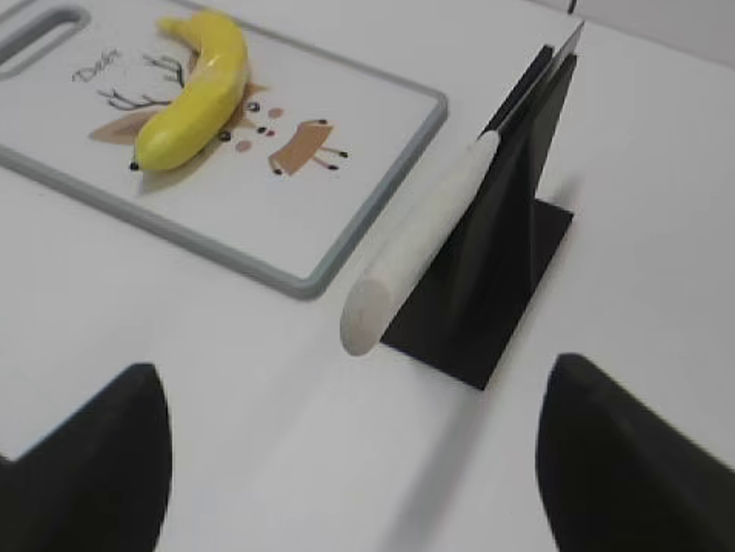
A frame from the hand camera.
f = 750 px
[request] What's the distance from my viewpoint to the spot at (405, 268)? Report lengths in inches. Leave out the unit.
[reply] 11.3
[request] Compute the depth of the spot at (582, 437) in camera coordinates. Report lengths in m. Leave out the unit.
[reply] 0.103
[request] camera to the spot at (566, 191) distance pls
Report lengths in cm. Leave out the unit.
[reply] 53.3
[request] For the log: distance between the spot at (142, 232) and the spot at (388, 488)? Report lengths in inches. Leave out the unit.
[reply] 9.0
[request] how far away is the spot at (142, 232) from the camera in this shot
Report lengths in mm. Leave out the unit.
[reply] 488
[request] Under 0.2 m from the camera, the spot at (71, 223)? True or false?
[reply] False.
